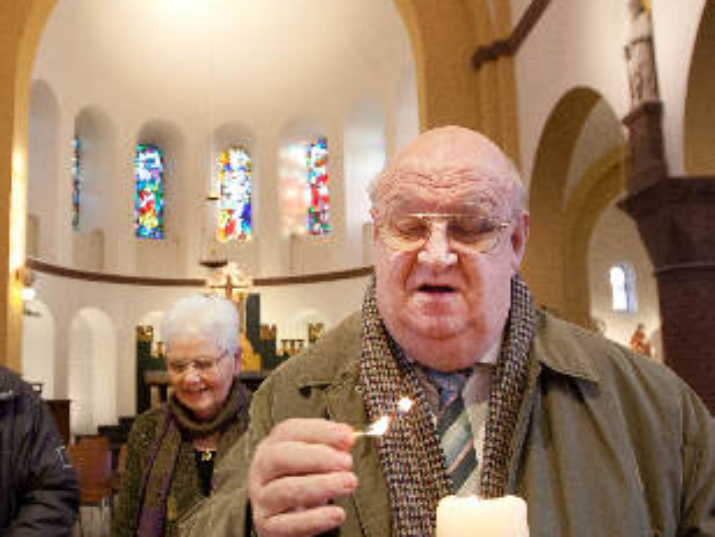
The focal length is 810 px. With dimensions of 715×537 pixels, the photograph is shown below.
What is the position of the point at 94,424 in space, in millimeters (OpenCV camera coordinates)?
(-5660, 3356, 16682)

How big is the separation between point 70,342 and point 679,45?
1297 centimetres

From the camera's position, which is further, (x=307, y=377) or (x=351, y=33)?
(x=351, y=33)

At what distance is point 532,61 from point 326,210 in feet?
31.8

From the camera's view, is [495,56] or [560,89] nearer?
[560,89]

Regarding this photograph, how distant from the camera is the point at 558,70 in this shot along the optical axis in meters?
8.76

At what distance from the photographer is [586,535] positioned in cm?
125

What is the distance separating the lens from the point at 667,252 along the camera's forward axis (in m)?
6.50

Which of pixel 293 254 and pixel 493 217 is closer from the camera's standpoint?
pixel 493 217

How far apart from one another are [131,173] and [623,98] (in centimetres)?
1246

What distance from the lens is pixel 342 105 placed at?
59.8 ft

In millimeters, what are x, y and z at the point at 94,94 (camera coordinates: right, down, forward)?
(-5575, -3708, 16528)

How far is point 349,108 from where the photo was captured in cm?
1813

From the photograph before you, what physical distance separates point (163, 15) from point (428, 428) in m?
17.6

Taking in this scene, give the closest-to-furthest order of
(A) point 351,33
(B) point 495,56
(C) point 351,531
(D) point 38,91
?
(C) point 351,531 → (B) point 495,56 → (D) point 38,91 → (A) point 351,33

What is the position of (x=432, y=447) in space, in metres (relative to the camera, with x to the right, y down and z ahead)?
(0.12, 0.28, 1.32)

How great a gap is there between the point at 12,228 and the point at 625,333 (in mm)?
14077

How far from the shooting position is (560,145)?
946 centimetres

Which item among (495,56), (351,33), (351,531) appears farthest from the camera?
(351,33)

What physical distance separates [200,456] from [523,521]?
199cm

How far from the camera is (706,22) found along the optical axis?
6.16 metres

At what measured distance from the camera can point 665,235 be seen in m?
6.49

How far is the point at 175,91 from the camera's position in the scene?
59.7 feet
